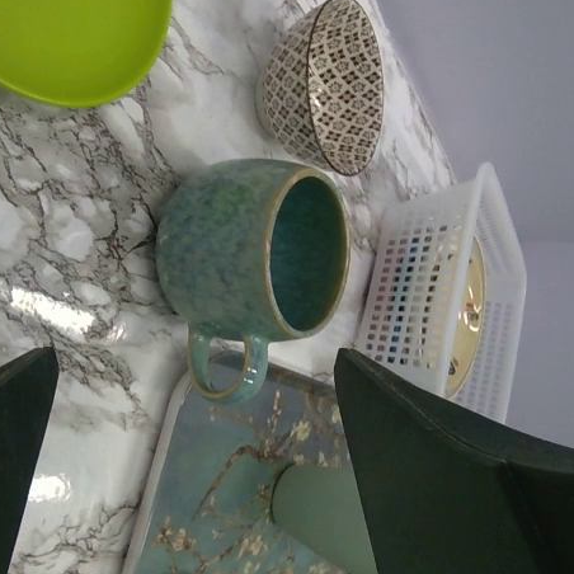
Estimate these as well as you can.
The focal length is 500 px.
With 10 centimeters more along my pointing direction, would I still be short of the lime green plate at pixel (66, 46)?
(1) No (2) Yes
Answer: 2
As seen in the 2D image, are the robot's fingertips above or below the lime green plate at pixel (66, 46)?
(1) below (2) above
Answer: 1
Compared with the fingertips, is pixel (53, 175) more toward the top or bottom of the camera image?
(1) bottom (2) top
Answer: 2
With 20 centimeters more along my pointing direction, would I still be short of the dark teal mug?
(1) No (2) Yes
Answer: 1
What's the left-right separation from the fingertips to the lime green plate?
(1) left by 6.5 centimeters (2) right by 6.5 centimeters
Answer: 1
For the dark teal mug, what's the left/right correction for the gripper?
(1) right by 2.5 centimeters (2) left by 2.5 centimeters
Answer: 1
